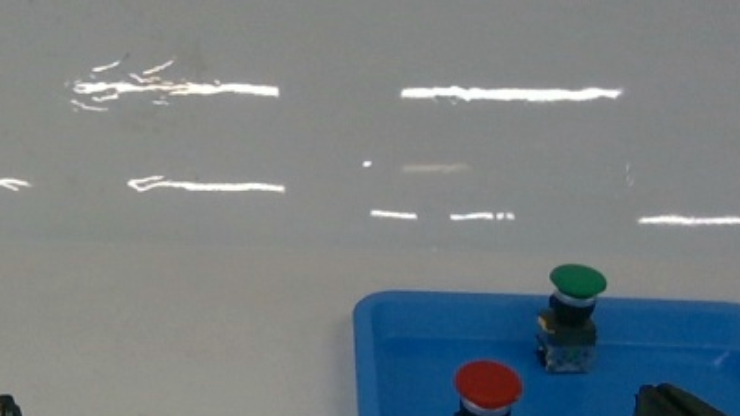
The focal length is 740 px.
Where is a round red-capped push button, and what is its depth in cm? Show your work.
Pixel: (488, 385)
Endpoints: (455, 384), (521, 384)
Apparent span = 521 - 455 = 66 px
True span ≈ 3.7 cm
Depth = focal length × true span / apparent span = 740 × 3.7 / 66 = 41.5 cm
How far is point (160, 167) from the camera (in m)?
0.74
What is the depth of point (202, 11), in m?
0.72
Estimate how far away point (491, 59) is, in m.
0.71
